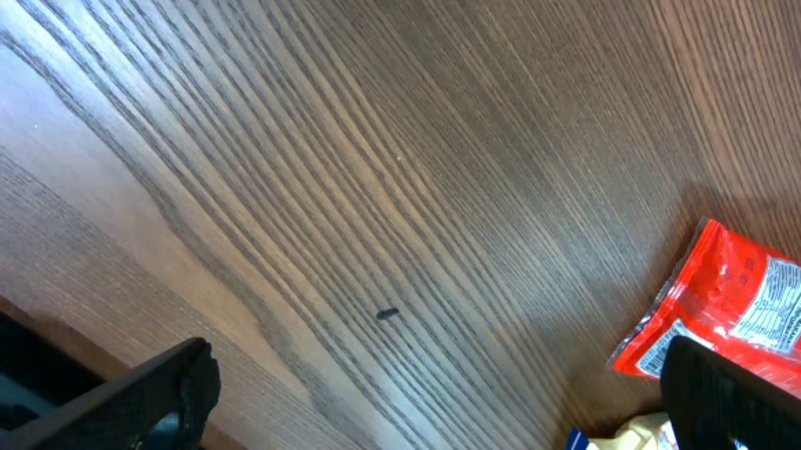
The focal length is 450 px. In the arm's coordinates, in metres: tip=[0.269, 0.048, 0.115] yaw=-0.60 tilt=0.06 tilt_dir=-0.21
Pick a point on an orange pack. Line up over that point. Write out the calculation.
Orange pack: at (743, 299)
Where the gripper would land: (425, 161)
Error right in the image ≈ 0.172 m
Error up in the image ≈ -0.074 m
Image right, in the arm's axes = (cos(yaw), sin(yaw)) = (cos(-0.60), sin(-0.60)) = (0.825, -0.565)
Image up, in the arm's axes = (-sin(yaw), cos(yaw)) = (0.565, 0.825)
Move = error right × image right + error up × image up = 0.172 × (0.825, -0.565) + (-0.074) × (0.565, 0.825) = (0.100, -0.158) m
Goal = tip + move = (0.269, 0.048) + (0.100, -0.158) = (0.369, -0.110) m
Distance to move = √(0.100² + (-0.158)²) = 0.187 m
Lined up to begin with (within 0.02 m)? 0.187 ≥ 0.02, so no
